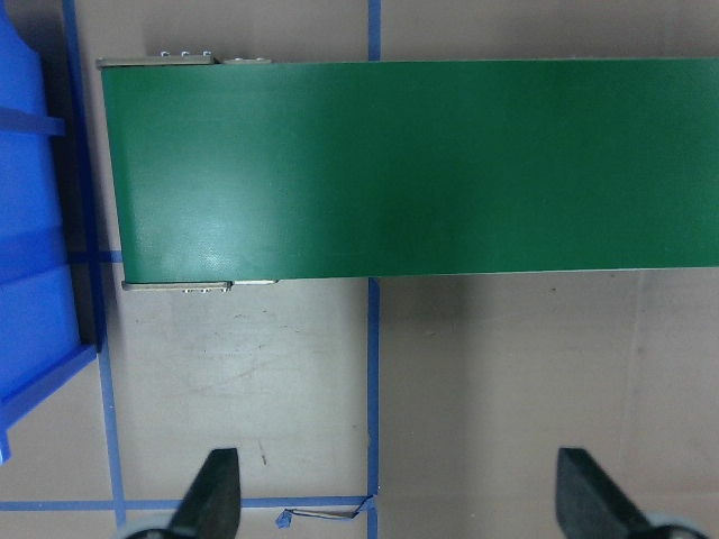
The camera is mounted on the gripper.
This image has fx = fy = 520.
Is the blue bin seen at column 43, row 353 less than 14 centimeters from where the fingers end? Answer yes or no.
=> No.
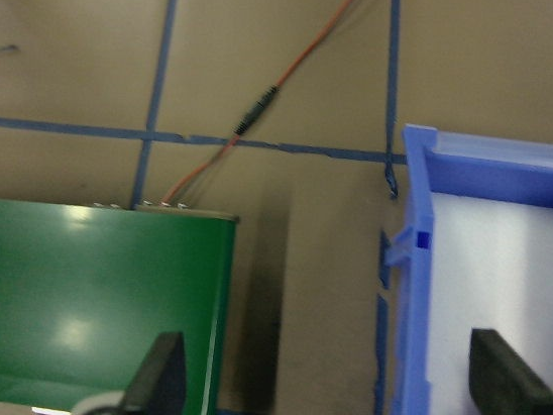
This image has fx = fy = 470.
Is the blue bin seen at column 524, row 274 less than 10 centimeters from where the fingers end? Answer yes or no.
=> No.
